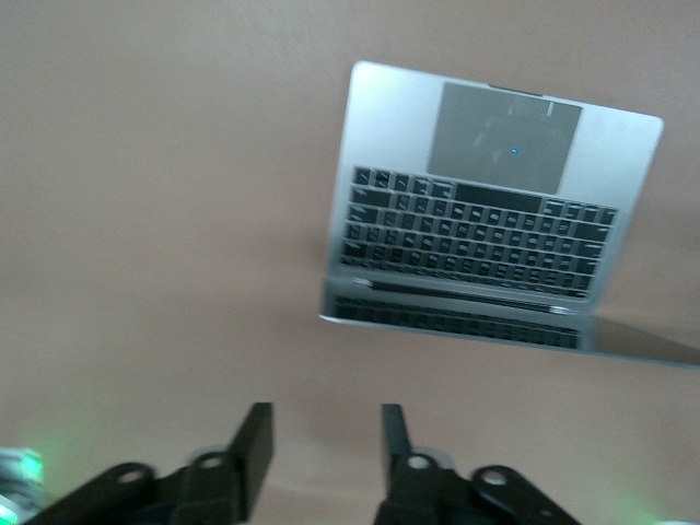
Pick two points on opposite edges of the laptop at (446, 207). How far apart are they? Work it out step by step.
True span ~ 30.4 cm
Edges: (335, 189), (624, 237)
Span in the image = sqrt((624 - 335)**2 + (237 - 189)**2) = 293 px
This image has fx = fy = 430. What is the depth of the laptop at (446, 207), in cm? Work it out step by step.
Depth = focal length * true span / span in the image = 430 * 30.4 / 293 = 44.6 cm
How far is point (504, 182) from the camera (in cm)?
41.5
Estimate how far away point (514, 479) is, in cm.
10.6
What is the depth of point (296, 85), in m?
0.388
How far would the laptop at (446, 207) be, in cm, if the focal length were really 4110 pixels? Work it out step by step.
Depth = focal length * true span / span in the image = 4110 * 30.4 / 293 = 426.4 cm
